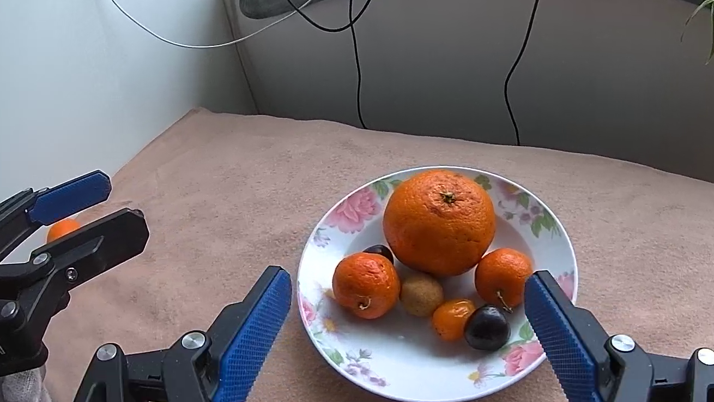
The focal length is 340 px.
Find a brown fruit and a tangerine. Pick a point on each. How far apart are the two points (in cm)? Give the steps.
Brown fruit: at (422, 294), depth ≈ 18.9 cm
Tangerine: at (440, 220), depth ≈ 19.2 cm
Difference in the image plane ≈ 4.5 cm
Depth difference = 19.2 − 18.9 = 0.3 cm
Total distance = √(difference in the image plane² + depth difference²) = √(4.5² + 0.3²) = 4.5 cm
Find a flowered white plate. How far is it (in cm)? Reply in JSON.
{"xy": [395, 356], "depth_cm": 17.4}
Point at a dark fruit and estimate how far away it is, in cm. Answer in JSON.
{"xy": [485, 331], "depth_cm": 16.2}
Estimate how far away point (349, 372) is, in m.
0.153
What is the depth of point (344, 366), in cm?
15.6
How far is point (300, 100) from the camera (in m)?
0.562
